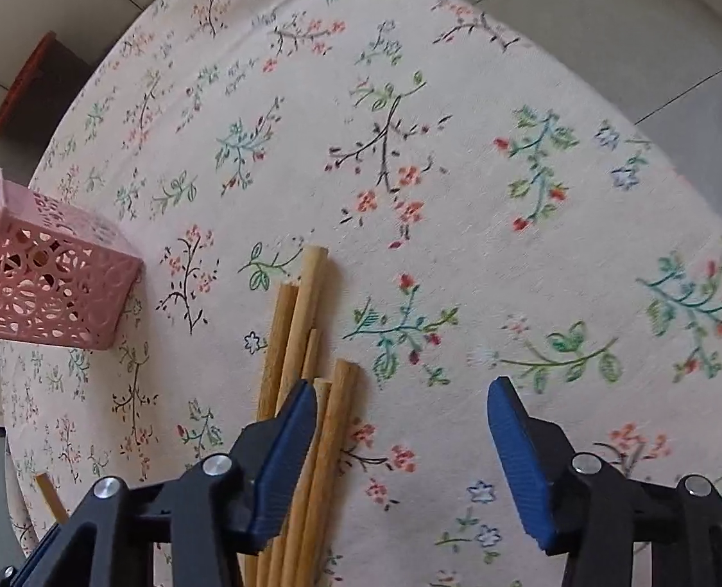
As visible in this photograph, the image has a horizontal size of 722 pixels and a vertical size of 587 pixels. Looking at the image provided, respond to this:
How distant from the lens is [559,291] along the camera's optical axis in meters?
0.125

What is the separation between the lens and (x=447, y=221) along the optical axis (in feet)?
0.476

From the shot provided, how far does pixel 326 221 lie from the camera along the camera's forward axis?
0.545 ft

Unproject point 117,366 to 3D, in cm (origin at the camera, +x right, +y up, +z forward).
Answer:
(-15.7, -4.6, 21.6)

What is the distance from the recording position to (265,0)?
0.219 m

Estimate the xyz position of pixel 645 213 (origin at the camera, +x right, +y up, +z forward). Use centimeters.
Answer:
(10.3, 2.9, 11.5)

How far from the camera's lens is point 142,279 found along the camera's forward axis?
214 millimetres

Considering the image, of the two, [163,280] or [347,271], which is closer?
[347,271]

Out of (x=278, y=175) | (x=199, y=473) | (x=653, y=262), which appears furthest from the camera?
(x=278, y=175)

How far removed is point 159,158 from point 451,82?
0.620ft

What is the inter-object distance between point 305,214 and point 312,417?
9.2 cm

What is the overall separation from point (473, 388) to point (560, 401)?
3.1cm

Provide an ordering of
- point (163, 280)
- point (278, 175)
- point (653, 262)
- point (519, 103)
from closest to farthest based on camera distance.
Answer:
1. point (653, 262)
2. point (519, 103)
3. point (278, 175)
4. point (163, 280)

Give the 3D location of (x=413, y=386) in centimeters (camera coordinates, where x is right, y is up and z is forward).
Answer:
(1.9, -3.4, 14.0)

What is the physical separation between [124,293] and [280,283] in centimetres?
12.4

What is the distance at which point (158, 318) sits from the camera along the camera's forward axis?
0.202 meters

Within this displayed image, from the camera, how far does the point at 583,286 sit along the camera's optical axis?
4.79 inches

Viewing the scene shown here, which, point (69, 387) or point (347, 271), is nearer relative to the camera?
point (347, 271)

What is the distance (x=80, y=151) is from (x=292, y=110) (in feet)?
0.815

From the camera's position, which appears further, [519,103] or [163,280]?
[163,280]

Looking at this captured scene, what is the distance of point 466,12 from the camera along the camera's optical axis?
15.8cm

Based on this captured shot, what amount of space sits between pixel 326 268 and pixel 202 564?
0.124 meters

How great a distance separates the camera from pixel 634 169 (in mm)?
118
